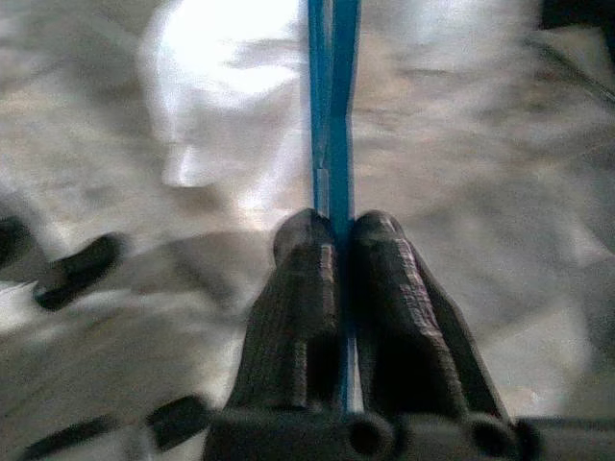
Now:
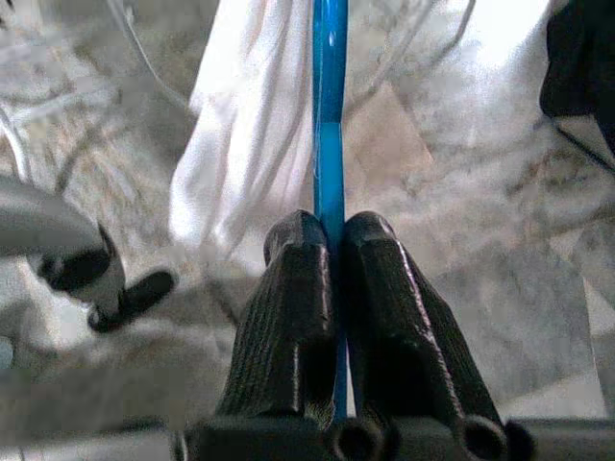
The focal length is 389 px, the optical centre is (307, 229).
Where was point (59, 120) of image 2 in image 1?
out of view
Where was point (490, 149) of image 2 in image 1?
[472, 72]
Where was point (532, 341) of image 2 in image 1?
[518, 278]
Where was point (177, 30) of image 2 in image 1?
out of view
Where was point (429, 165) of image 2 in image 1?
[407, 96]
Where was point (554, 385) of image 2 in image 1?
[539, 320]
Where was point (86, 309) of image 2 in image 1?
[26, 284]
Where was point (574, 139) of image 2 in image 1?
[559, 55]
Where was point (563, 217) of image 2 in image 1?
[548, 145]
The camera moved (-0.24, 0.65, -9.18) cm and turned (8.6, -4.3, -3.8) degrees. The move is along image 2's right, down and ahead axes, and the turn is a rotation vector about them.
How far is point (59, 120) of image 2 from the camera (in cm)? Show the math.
Same point in image 1: out of view, so can't triangulate
Estimated depth ≈ 100.2 cm
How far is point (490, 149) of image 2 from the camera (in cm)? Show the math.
Same point in image 1: (472, 72)
Lens distortion: small
Corrected for the turn = (472, 72) rotated by (-8.6, 4.3, 3.8) degrees = (507, 144)
Shift in x = 507 - 490 = 17 px
Pixels from centre = 507 - 307 = 200 px
Depth = (focal length * move right - pixels from centre * move ahead) / shift = (389 * (-0.24) - 200 * (-9.18)) / 17 = (-93.36 - (-1836)) / 17 = 1742.64 / 17 = 102.5 cm
